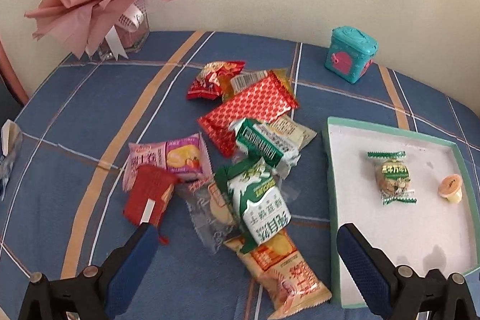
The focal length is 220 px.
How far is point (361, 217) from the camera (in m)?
0.232
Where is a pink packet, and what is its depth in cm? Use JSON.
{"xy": [184, 158], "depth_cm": 23.4}
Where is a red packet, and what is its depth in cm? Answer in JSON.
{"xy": [152, 191], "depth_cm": 20.4}
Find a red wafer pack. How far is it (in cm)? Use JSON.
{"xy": [265, 100], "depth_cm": 27.1}
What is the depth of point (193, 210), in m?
0.211
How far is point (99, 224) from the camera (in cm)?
21.7
